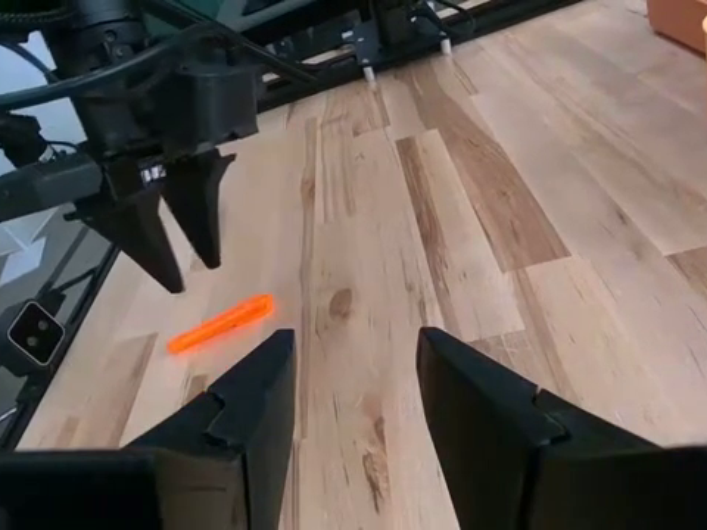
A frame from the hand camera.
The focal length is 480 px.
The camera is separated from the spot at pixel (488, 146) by 17.3 in.
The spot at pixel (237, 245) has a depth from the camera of 17.5 in.
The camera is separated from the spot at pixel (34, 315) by 14.8 in.
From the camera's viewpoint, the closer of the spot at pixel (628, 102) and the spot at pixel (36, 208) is the spot at pixel (36, 208).
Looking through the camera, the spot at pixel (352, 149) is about 20.4 in away.
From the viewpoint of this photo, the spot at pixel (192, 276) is 16.9 in away.
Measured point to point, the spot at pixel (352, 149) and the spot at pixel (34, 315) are 13.5 in apart.
